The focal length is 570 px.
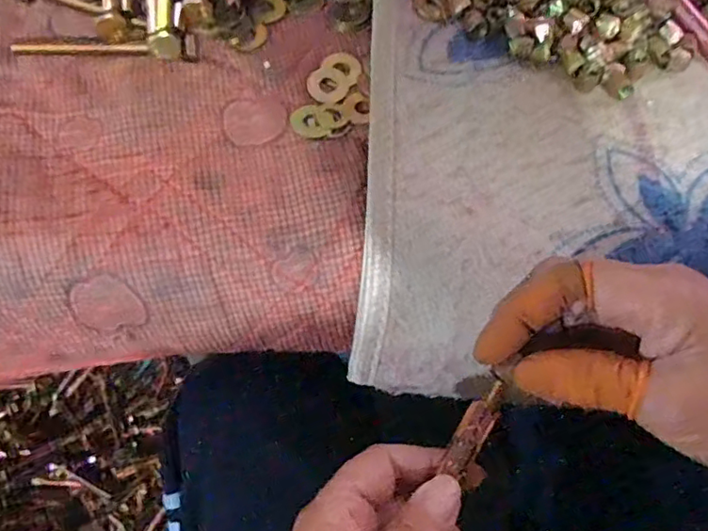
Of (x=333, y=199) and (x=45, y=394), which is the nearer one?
(x=333, y=199)

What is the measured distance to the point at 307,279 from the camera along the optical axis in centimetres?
29.5

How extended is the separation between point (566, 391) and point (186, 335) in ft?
0.63

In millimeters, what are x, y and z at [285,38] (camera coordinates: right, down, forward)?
(-42, -140, 357)

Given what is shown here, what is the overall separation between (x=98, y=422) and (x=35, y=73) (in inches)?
19.21

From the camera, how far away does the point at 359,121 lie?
328 millimetres

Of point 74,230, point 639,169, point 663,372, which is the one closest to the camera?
point 663,372

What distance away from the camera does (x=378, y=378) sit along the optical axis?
29.1 centimetres

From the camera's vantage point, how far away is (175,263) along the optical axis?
0.29 m

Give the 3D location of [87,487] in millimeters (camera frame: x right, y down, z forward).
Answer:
(-311, 258, 641)

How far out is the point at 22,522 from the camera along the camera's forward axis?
0.61 m

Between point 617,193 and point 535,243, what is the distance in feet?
0.18

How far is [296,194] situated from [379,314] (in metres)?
0.08

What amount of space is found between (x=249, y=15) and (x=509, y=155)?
18.3 centimetres

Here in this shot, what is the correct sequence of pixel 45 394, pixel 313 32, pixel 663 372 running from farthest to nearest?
1. pixel 45 394
2. pixel 313 32
3. pixel 663 372

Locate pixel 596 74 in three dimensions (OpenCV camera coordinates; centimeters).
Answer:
(14.0, -11.0, 33.9)

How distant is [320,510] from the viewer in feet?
0.70

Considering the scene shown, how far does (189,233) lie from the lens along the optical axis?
28.8 cm

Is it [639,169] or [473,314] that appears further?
[639,169]

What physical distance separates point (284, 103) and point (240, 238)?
9.3 centimetres

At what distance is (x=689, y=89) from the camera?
0.34 m

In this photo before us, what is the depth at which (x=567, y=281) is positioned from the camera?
0.22 meters

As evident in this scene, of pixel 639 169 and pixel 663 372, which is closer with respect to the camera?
pixel 663 372
